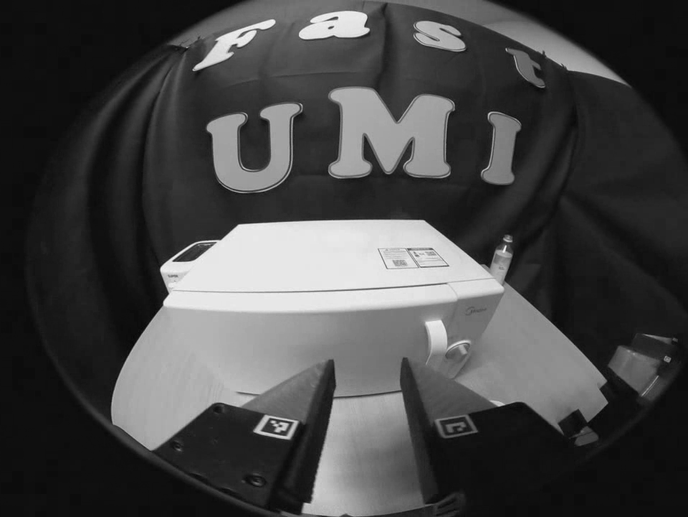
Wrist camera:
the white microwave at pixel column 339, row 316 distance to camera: 21.3 cm.
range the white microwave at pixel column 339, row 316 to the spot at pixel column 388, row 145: 51.7 cm.
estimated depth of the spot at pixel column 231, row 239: 35.8 cm.
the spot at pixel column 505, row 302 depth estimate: 50.7 cm.
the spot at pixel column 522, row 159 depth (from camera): 49.6 cm.
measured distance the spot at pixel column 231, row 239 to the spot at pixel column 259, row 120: 43.8 cm.
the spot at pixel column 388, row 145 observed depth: 52.3 cm.
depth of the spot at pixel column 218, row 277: 24.6 cm.
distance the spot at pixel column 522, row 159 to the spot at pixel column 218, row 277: 84.1 cm.
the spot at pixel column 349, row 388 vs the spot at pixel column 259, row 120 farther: The spot at pixel column 259, row 120.
